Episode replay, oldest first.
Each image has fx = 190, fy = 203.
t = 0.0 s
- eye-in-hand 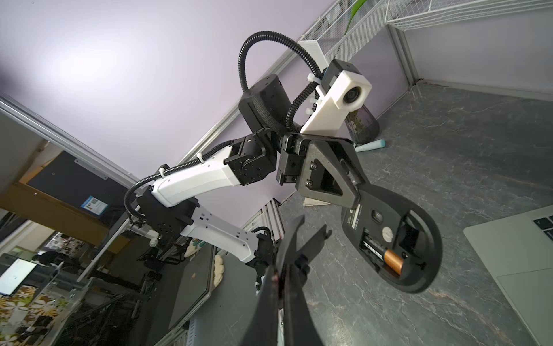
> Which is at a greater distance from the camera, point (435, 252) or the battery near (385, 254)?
the battery near (385, 254)
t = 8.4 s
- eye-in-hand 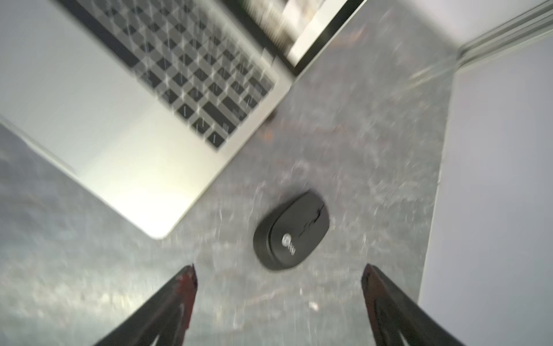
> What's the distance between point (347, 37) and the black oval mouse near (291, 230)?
10.5 inches
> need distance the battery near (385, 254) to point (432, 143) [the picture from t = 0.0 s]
21.0 inches
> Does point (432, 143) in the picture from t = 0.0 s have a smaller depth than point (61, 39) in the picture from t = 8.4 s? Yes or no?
no
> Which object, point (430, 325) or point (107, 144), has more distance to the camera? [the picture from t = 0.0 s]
point (107, 144)
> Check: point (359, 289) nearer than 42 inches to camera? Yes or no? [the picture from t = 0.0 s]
yes
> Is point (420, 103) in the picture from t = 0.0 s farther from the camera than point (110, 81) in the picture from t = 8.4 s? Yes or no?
yes
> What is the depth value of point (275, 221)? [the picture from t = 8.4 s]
8.1 inches
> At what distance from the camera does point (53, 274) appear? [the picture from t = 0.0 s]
86.3 inches
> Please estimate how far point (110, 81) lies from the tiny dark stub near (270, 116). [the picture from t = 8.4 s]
6.2 inches
